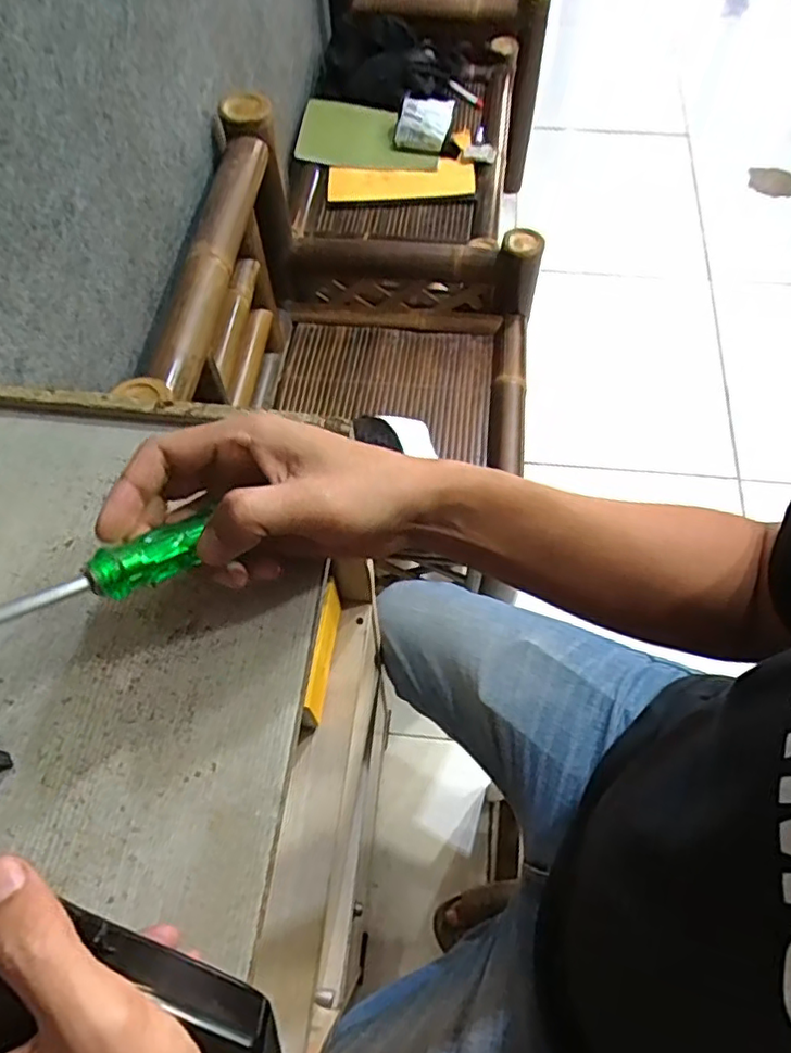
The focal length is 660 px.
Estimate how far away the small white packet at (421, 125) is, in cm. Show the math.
Endpoints: (395, 126), (451, 125)
Real size ~ 11.6 cm
Size in the image = sqrt((451 - 395)**2 + (126 - 125)**2) = 56 px
Distance = focal length * real size / size in the image = 660 * 11.6 / 56 = 136.7 cm
